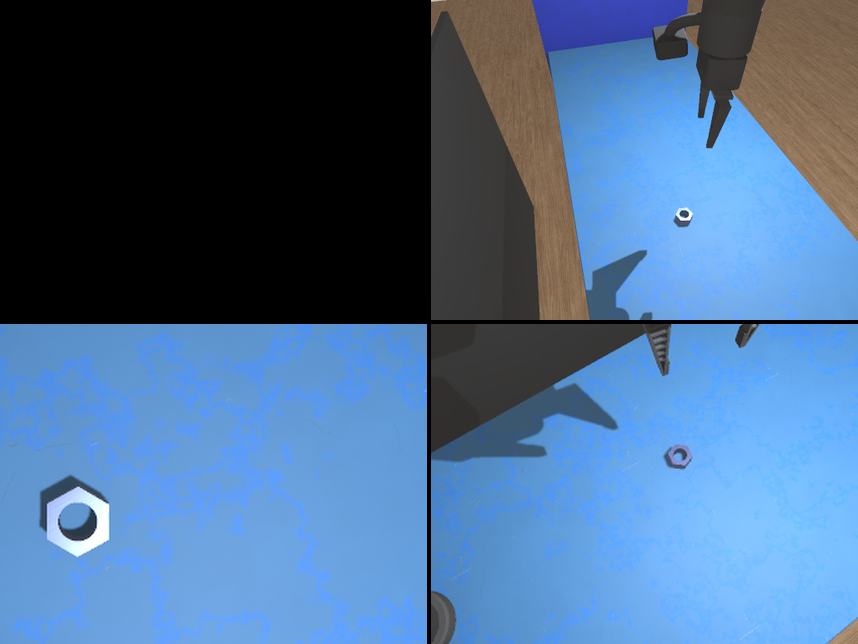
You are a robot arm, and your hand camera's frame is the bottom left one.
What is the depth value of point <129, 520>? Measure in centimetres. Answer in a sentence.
Point <129, 520> sits 38 cm from the camera.
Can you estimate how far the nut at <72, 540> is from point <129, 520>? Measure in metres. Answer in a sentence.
Point <129, 520> and the nut at <72, 540> sit about 0.04 m from each other.
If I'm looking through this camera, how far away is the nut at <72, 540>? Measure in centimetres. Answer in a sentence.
Looking through the camera, the nut at <72, 540> is about 36 cm away.
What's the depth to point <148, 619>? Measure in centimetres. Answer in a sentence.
Point <148, 619> is at a depth of 39 cm.
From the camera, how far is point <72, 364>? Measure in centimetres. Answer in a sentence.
Looking through the camera, point <72, 364> is about 37 cm away.
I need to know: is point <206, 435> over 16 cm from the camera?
yes
